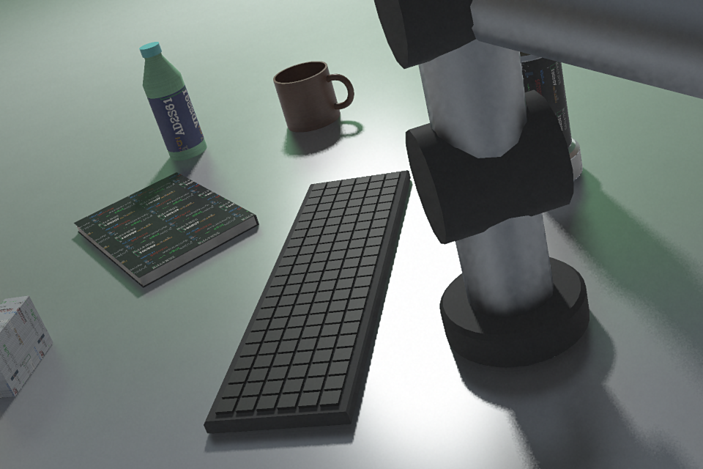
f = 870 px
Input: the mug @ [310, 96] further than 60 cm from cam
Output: Yep.
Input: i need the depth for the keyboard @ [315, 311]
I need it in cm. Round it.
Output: 84 cm.
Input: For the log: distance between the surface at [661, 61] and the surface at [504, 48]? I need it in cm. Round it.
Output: 12 cm.
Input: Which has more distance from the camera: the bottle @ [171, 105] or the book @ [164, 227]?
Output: The bottle.
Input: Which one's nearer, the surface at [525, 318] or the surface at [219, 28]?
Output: The surface at [525, 318].
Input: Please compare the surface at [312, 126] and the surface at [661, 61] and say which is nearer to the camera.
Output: The surface at [661, 61].
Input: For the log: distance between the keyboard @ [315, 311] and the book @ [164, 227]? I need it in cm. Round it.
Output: 34 cm.
